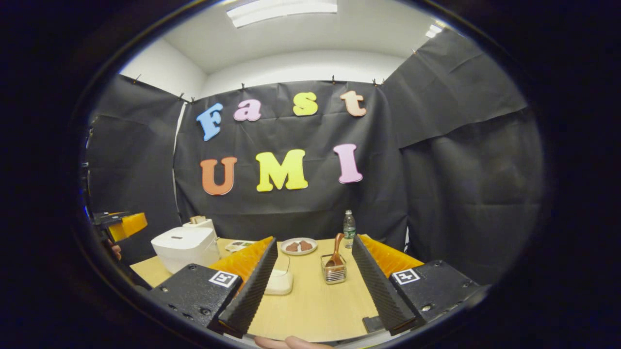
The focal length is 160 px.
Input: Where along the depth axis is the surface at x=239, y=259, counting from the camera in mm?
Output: It's 97mm away.
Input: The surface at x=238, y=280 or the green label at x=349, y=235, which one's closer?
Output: The surface at x=238, y=280.
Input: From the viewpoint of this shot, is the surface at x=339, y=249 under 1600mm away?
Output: yes
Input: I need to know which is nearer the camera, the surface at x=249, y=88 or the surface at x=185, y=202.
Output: The surface at x=185, y=202 sits closer.
